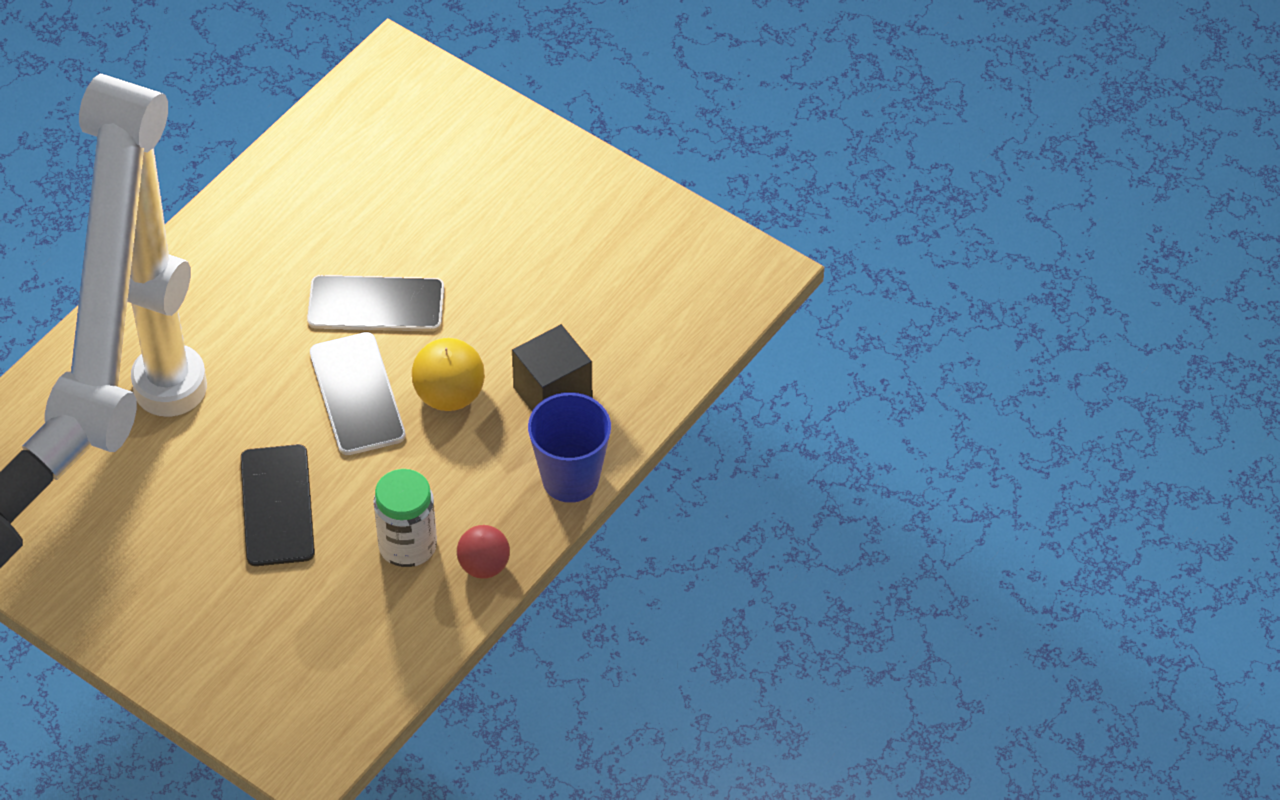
The true width of the ball located at [483, 551] is 0.05 meters.
The true width of the phone located at [277, 505] is 0.07 meters.
The true width of the jar located at [405, 518] is 0.06 meters.
The ball located at [483, 551] lies at roughly 3.26 meters from the camera.
